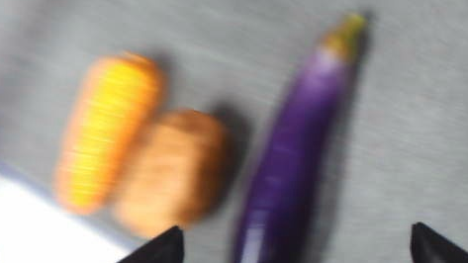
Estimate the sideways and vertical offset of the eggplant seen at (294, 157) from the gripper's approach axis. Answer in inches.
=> left by 0.1 inches, down by 1.7 inches
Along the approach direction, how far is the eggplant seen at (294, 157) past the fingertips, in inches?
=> roughly 5.8 inches
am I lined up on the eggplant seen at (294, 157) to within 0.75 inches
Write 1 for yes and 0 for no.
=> 0
